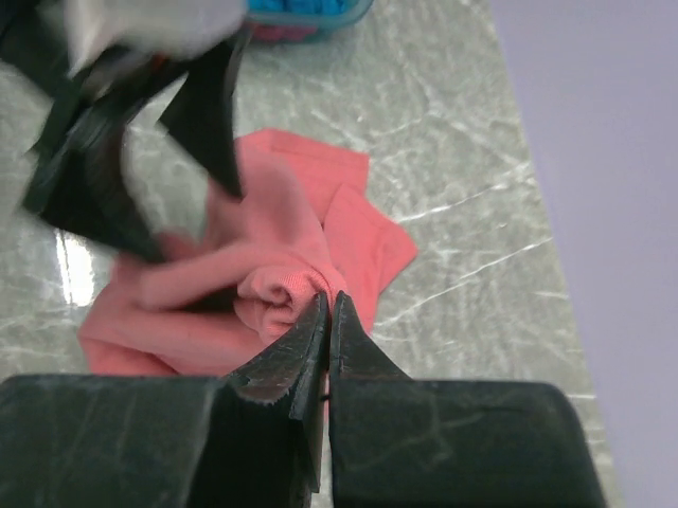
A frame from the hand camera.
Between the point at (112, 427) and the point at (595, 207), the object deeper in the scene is the point at (595, 207).
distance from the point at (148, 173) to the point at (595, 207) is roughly 57.4 centimeters
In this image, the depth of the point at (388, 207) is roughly 55.2 centimeters.
